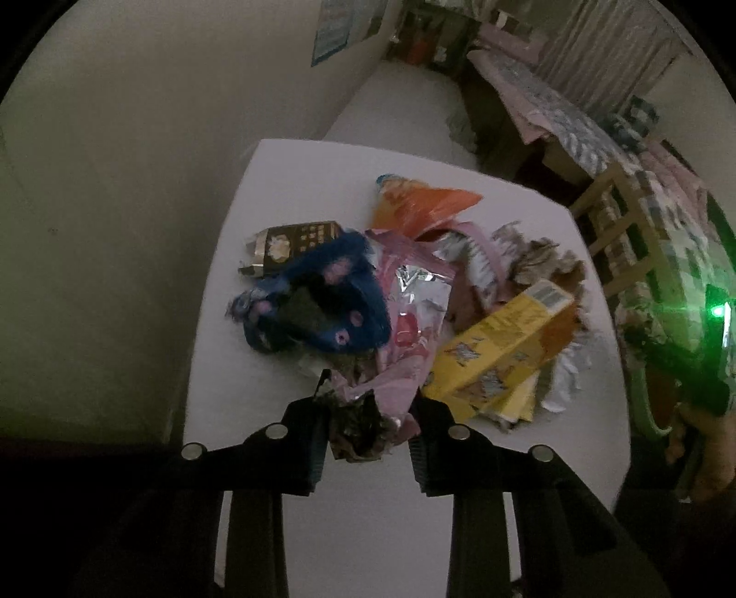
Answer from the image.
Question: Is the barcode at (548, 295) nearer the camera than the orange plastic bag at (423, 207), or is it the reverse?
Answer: barcode

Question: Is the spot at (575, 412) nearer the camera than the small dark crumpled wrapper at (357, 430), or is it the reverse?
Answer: small dark crumpled wrapper at (357, 430)

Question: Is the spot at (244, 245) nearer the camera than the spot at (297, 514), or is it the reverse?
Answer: spot at (297, 514)

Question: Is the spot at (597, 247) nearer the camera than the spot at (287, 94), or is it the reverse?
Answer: spot at (287, 94)

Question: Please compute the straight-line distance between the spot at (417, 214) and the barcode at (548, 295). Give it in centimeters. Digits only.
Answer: 11.8

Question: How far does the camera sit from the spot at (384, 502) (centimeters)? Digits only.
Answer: 18.2

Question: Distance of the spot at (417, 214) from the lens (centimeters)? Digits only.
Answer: 20.8

